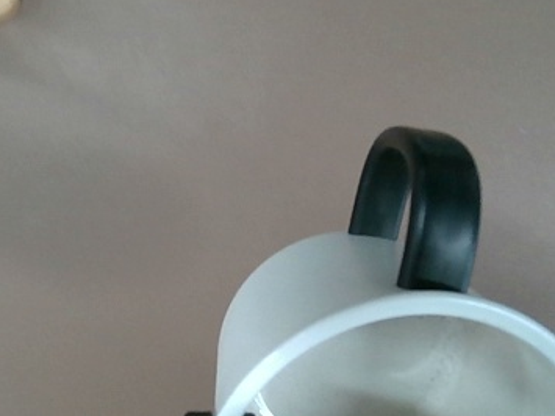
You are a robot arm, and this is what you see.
Q1. Is the spot at (229,376) nearer the camera than the spot at (283,27) is? Answer yes or no.
A1. Yes.

Q2. Camera distance of the spot at (396,171)? No need to be exact. Don't use digits.
A2. One hundred seventy-six millimetres.

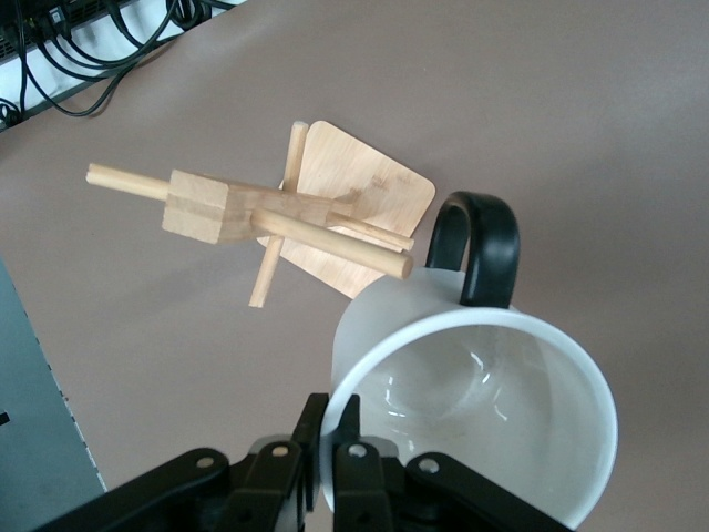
Q3. Is the spot at (564,220) nearer the camera than the spot at (198,510) is? Answer yes or no.
A3. No.

Q4. Camera distance of the spot at (635,30)? No need to be exact. Don't use digits.
A4. Four hundred thirty-six millimetres.

